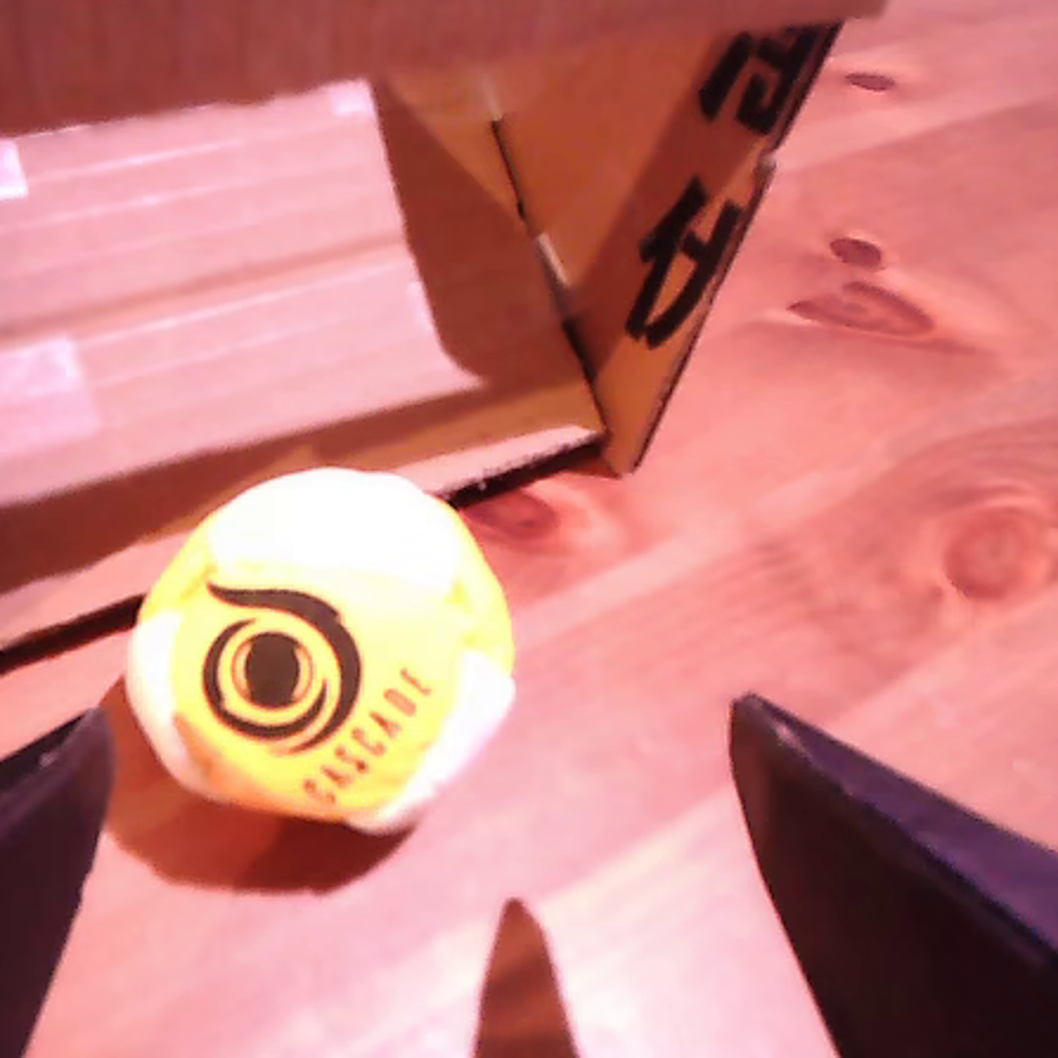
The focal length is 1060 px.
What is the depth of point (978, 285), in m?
0.30
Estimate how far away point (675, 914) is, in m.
0.17
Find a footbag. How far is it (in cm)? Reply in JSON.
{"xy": [315, 649], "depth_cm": 14.1}
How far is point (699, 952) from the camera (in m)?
0.17
